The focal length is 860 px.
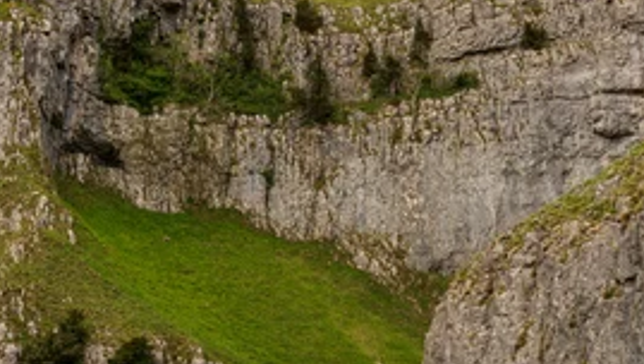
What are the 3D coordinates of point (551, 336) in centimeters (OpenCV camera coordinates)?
(1267, 861, 4864)

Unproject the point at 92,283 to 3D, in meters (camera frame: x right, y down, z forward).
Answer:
(-20.23, 8.94, 74.02)

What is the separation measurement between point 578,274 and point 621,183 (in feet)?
19.1

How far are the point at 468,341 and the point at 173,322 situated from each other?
2974cm

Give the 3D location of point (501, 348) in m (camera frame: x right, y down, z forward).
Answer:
(10.79, 10.12, 52.83)

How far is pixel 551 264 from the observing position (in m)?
50.7

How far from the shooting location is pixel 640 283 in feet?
140

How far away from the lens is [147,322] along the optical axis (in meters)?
72.0

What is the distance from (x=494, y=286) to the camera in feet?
183

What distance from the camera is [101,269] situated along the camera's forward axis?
77.5 metres

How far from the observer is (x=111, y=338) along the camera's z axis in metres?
68.1

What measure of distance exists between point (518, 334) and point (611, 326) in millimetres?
8578

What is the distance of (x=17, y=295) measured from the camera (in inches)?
2733

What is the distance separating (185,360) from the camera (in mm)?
70219

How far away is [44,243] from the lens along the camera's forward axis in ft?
249

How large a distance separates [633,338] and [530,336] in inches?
363
